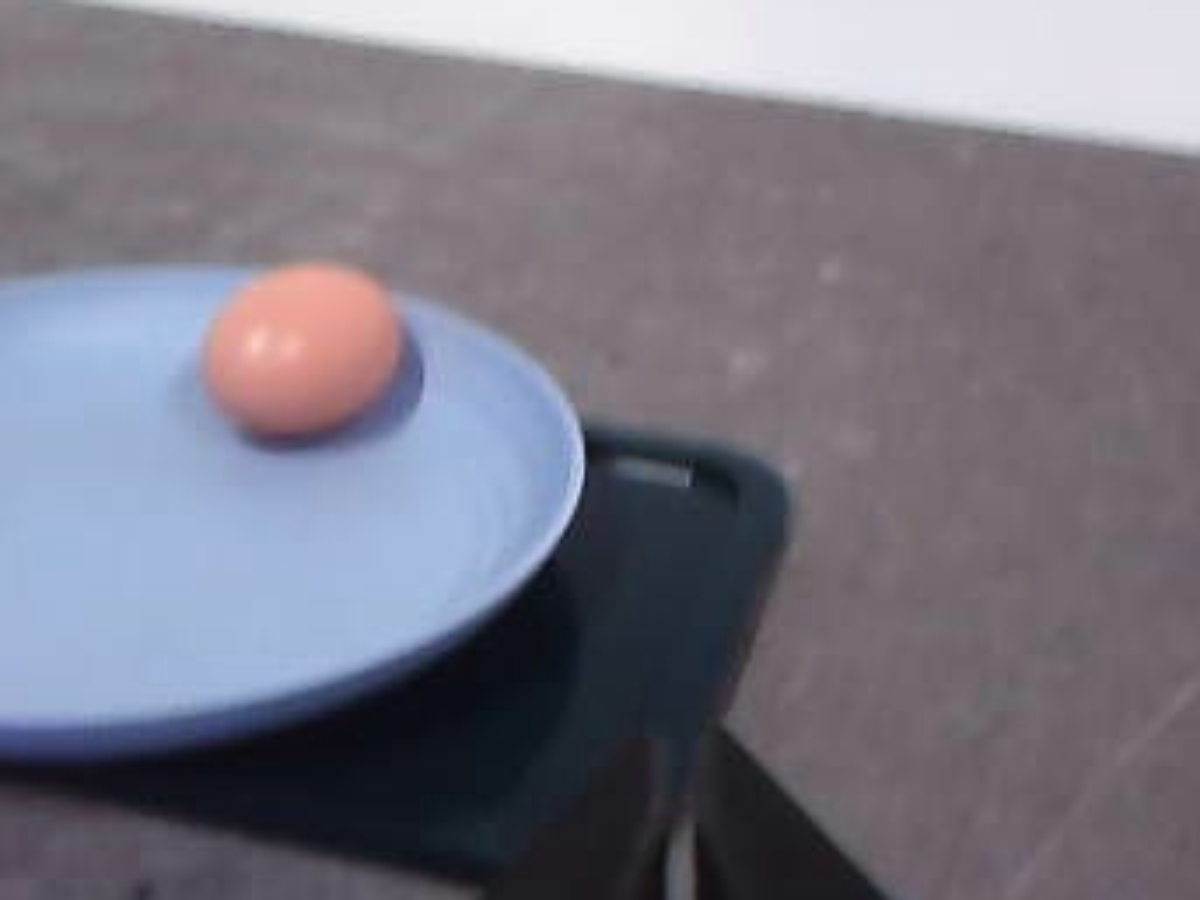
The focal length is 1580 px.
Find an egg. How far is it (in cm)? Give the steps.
Pixel: (306, 348)
Edges: (204, 350), (400, 350)
Apparent size = 400 - 204 = 196 px
Actual size ≈ 4.9 cm
Distance = focal length × actual size / apparent size = 1580 × 4.9 / 196 = 39.5 cm
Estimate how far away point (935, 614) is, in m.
0.383
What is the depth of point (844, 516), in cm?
41.9
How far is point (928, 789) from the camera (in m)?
0.328
